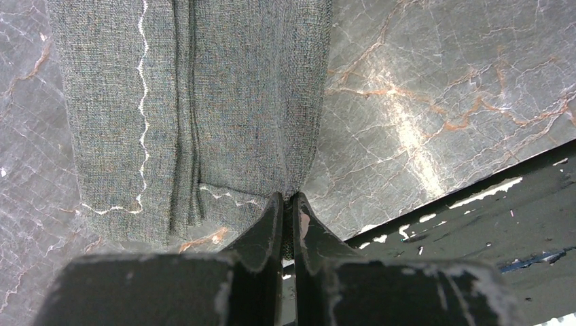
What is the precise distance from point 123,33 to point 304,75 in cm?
10.8

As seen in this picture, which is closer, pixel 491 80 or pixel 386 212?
pixel 491 80

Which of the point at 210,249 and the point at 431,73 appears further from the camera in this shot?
the point at 210,249

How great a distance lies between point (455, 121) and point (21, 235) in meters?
0.32

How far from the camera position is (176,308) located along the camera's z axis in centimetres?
3.0

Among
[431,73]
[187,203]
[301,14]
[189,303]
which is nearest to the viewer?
[189,303]

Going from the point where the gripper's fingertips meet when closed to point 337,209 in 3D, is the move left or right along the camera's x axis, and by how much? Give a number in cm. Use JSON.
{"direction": "right", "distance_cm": 3.2}

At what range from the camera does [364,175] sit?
19.1 centimetres

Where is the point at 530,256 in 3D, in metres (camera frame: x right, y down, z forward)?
(0.160, 0.062, 0.196)

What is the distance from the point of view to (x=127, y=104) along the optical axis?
17.8cm

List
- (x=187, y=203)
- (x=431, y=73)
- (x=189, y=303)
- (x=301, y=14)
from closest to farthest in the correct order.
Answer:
(x=189, y=303)
(x=301, y=14)
(x=431, y=73)
(x=187, y=203)

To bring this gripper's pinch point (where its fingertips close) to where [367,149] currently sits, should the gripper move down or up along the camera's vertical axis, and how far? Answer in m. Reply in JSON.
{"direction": "up", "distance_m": 0.028}

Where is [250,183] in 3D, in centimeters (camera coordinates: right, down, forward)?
(-2.7, 1.3, 19.4)

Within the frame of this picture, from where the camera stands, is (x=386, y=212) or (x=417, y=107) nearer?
(x=417, y=107)

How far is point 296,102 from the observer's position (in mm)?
153

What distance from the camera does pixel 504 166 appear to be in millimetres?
182

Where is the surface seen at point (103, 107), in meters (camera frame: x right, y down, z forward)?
(-0.116, -0.035, 0.179)

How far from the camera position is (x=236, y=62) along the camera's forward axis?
172 millimetres

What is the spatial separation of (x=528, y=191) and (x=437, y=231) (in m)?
0.06

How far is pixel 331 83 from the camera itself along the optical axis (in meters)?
0.18

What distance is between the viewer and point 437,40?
16.4 centimetres

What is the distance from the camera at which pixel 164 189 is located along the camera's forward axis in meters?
0.19

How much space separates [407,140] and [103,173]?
0.642ft

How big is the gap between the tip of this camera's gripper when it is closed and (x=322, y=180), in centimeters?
5.0

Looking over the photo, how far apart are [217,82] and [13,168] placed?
6.59 inches

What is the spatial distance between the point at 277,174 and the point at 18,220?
207mm

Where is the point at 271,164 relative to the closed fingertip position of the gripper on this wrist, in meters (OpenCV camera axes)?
(-0.011, -0.018, 0.037)
